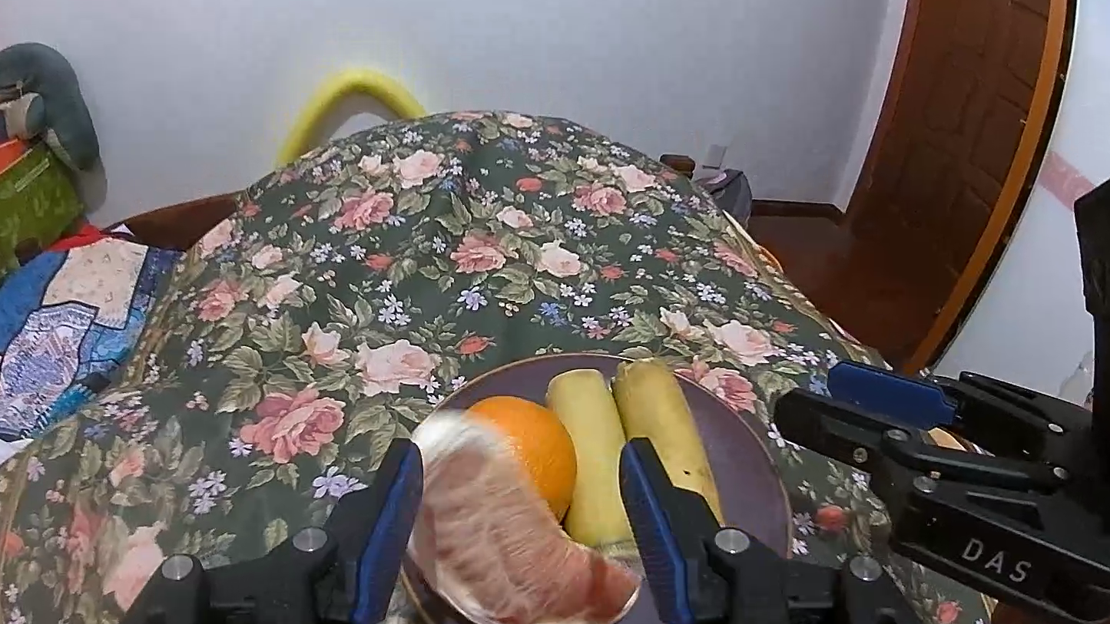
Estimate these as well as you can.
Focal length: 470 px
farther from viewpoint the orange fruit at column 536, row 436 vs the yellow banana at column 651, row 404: the yellow banana
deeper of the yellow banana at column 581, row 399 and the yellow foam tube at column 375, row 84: the yellow foam tube
